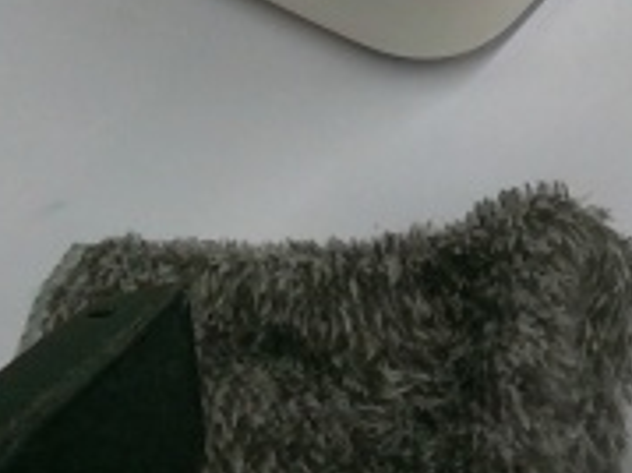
Which of the cloth seen at column 407, row 421 and the spot at column 107, row 118 is at the front, depth-wise?
=> the cloth seen at column 407, row 421
depth of the spot at column 400, row 407
[centimetres] No need to be exact.
=> approx. 14 cm
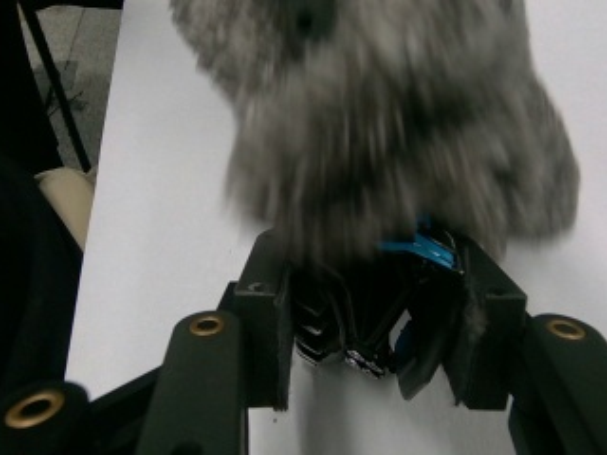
Which of the spot at column 530, row 181 and the spot at column 160, row 363 is at the front, depth-wise?
=> the spot at column 530, row 181
depth of the spot at column 52, row 345
[centimetres] No need to be exact.
=> approx. 21 cm
